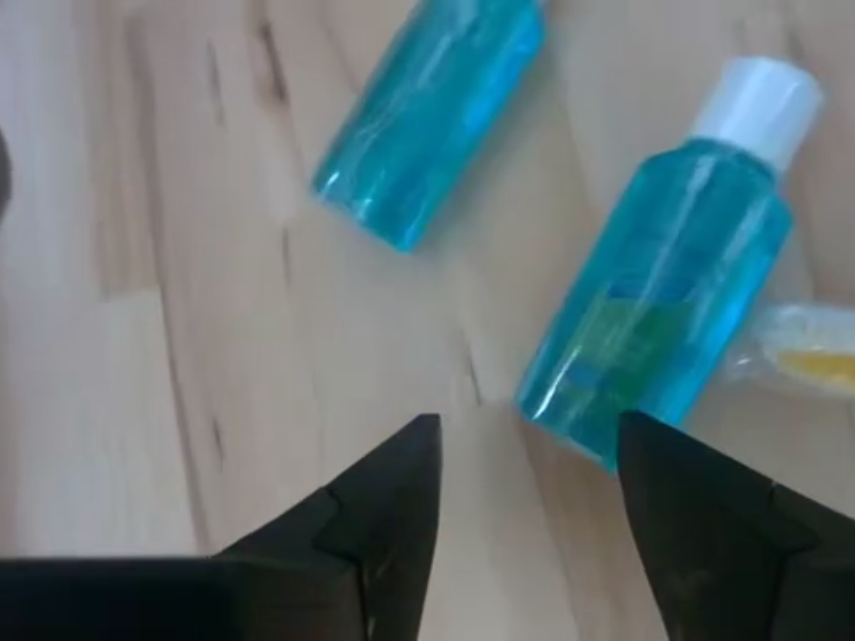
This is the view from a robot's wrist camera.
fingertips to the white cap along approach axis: 0.032 m
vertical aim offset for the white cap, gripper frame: 0.057 m up
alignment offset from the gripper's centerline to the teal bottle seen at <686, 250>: 0.031 m to the right and 0.030 m up
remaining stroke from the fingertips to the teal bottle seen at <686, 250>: 0.019 m
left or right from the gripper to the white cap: right
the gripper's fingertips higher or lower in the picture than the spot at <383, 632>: higher
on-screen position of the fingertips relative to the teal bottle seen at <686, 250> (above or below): below
